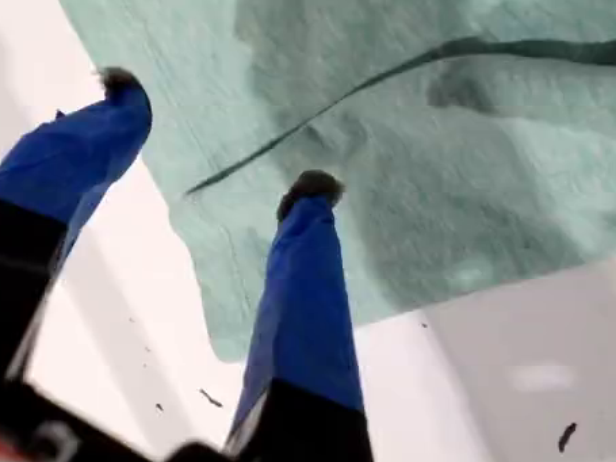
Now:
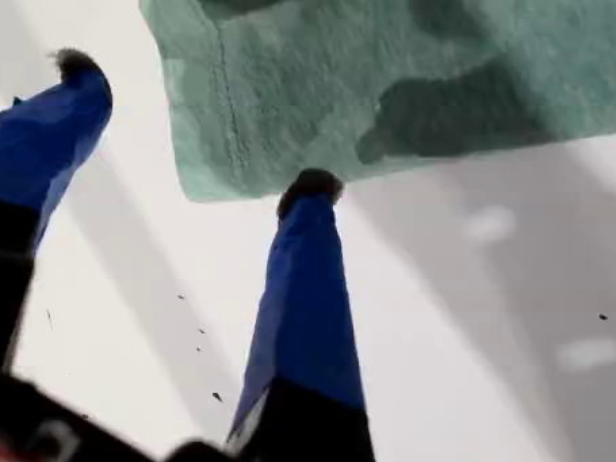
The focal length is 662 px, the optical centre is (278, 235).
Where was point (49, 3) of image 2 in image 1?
[39, 88]
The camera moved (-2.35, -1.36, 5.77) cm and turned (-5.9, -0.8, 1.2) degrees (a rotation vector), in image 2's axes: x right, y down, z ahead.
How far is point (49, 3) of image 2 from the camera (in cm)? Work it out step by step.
In image 1: (39, 88)
Lens distortion: small
Corrected for the turn = (39, 88) rotated by (5.9, 0.8, -1.2) degrees = (39, 21)
Disparity in y = 21 − 3 = 18 px
Pixels from centre = 21 − 235 = -214 px
Depth = (focal length × move down − pixels from centre × move ahead) / disparity = (662 × (-1.36) − (-214) × 5.77) / 18 = (-900.32 − (-1234.78)) / 18 = 334.46 / 18 = 18.6 cm
